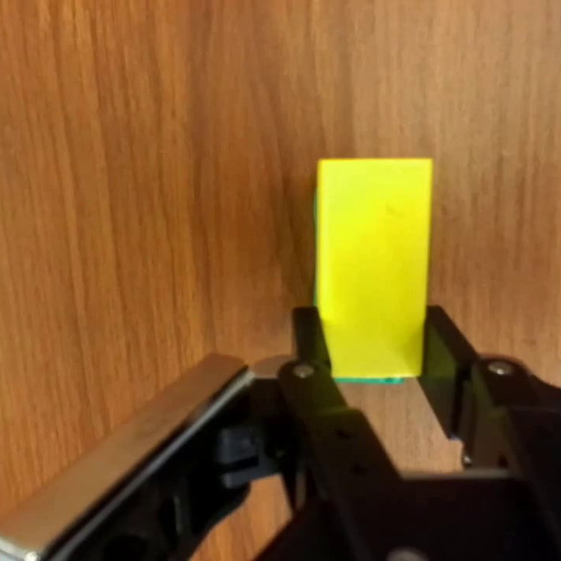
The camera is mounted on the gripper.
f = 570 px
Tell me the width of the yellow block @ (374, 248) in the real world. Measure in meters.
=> 0.030 metres.
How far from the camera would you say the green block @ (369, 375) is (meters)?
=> 0.159 metres.
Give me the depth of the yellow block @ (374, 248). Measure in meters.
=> 0.151 metres.
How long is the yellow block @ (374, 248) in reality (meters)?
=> 0.061 metres.
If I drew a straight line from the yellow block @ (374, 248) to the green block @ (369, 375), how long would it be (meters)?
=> 0.035 metres.
